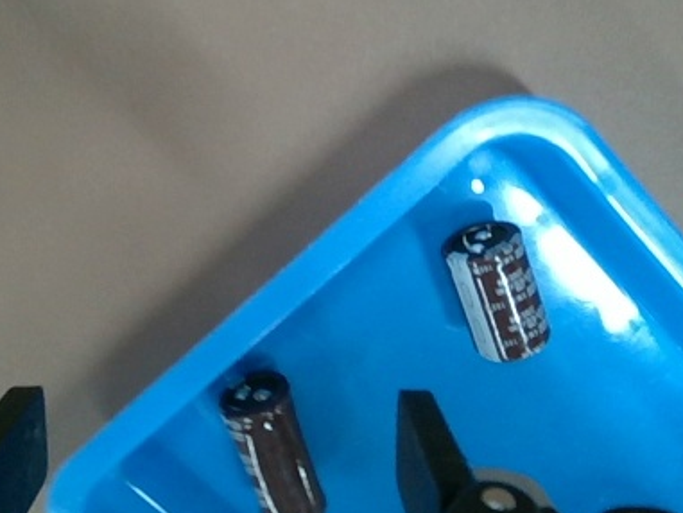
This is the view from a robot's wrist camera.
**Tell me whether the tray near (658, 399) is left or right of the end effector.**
For the tray near (658, 399), it's right.

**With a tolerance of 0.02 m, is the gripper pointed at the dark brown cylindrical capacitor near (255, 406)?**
no

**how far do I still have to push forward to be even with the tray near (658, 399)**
12.6 cm.

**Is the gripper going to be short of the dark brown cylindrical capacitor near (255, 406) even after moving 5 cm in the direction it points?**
yes

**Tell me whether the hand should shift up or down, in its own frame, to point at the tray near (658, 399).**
You'd move down.

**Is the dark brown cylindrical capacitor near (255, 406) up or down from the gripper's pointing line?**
Move the gripper down.

